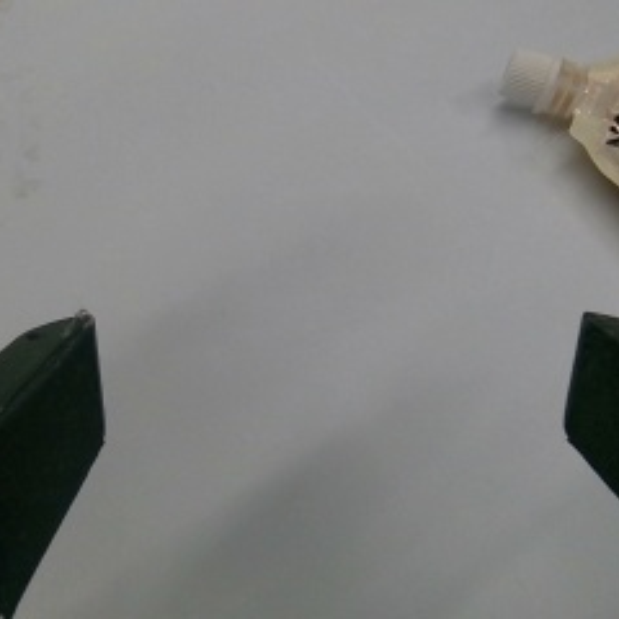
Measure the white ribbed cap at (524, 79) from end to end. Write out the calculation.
True size ~ 1.9 cm
Endpoints: (504, 74), (556, 87)
Apparent size = sqrt((556 - 504)**2 + (87 - 74)**2) = 54 px
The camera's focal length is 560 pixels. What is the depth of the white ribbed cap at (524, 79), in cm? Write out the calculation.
Depth = focal length * true size / apparent size = 560 * 1.9 / 54 = 19.7 cm
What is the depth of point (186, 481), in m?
0.150
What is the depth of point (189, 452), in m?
0.154
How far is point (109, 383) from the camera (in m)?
0.171
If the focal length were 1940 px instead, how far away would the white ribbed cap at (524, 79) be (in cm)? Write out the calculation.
Depth = focal length * true size / apparent size = 1940 * 1.9 / 54 = 68.3 cm
